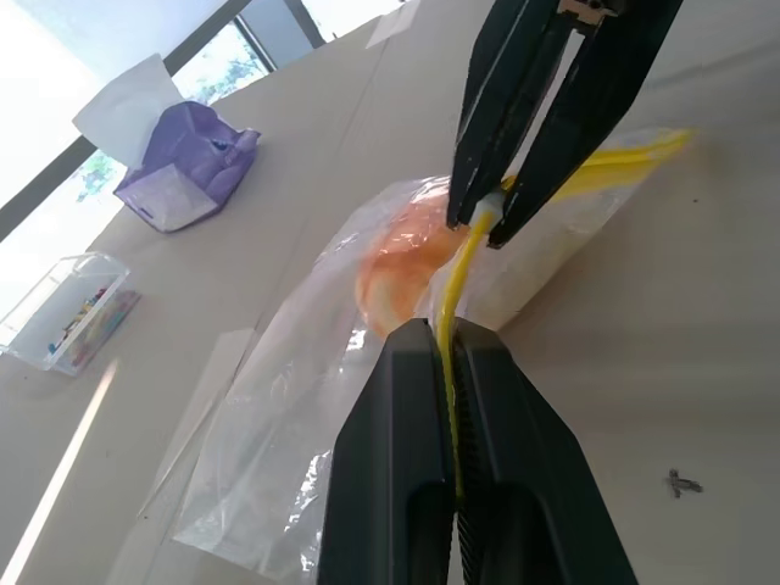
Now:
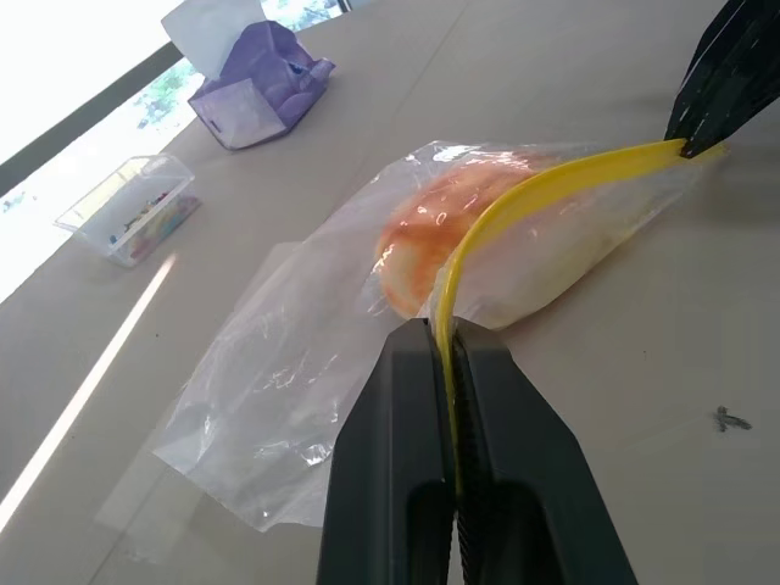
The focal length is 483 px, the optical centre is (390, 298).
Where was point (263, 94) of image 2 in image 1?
[189, 176]
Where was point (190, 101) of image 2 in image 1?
[116, 192]
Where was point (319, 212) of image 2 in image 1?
[260, 296]
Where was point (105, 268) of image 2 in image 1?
[48, 379]
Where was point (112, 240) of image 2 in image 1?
[51, 349]
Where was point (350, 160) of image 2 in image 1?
[284, 235]
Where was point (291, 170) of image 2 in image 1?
[228, 250]
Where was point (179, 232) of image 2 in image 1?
[122, 329]
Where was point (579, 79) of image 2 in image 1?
hidden
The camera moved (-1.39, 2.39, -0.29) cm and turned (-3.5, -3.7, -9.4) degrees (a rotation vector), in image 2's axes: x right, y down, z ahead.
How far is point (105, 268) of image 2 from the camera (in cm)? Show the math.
Same point in image 1: (48, 379)
Lens distortion: small
Corrected for the turn = (48, 379) rotated by (3.5, 3.7, 9.4) degrees = (88, 295)
Disparity in y = 295 − 268 = 27 px
Pixels from centre = 295 − 298 = -3 px
Depth = (focal length × move down − pixels from centre × move ahead) ÷ disparity = (483 × 2.39 − (-3) × (-0.29)) ÷ 27 = (1154.37 − 0.87) ÷ 27 = 1153.5 ÷ 27 = 42.7 cm
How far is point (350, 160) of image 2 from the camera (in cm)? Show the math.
Same point in image 1: (284, 235)
Lens distortion: small
Corrected for the turn = (284, 235) rotated by (3.5, 3.7, 9.4) degrees = (329, 192)
Disparity in y = 192 − 160 = 32 px
Pixels from centre = 192 − 298 = -106 px
Depth = (focal length × move down − pixels from centre × move ahead) ÷ disparity = (483 × 2.39 − (-106) × (-0.29)) ÷ 32 = (1154.37 − 30.74) ÷ 32 = 1123.63 ÷ 32 = 35.1 cm
